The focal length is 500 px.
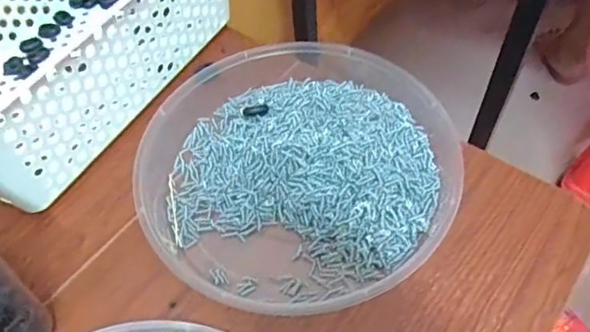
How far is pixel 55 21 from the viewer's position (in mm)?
522

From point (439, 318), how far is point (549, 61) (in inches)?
43.54

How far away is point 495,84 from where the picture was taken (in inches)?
26.79

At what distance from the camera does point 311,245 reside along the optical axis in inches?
14.12

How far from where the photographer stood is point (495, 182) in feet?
1.265

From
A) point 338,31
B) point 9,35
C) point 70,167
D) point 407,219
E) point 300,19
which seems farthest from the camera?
point 338,31

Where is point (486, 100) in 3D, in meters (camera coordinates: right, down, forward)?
(0.270, -0.091, 0.706)

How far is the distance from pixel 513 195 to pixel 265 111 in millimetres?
207

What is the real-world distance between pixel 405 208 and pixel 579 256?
12.6cm

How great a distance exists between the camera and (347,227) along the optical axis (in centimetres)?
35.6

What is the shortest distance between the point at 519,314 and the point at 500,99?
16.77 inches

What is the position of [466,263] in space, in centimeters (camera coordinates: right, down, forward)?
(12.2, 6.9, 35.3)

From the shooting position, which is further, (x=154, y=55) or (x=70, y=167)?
(x=154, y=55)

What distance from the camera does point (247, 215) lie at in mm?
374

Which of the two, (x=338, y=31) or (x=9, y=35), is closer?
(x=9, y=35)

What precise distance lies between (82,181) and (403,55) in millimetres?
962

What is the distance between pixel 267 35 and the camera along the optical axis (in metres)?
0.914

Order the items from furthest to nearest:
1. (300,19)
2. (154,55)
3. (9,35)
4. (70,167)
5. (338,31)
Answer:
(338,31) > (300,19) > (9,35) > (154,55) > (70,167)

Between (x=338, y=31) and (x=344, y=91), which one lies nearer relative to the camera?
(x=344, y=91)

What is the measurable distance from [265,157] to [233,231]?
60 mm

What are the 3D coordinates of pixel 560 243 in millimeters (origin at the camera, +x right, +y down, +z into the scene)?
(189, 55, 355)

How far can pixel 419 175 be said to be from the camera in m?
0.374

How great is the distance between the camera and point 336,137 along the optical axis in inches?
14.85
